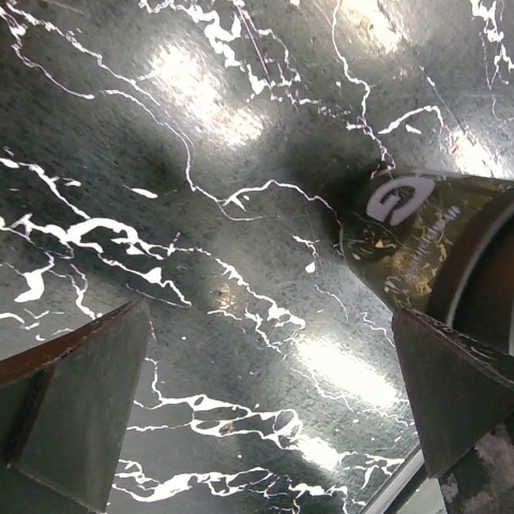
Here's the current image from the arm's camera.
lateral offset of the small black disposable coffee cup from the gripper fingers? right: 3.0 inches
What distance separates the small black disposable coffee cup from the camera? 5.3 inches
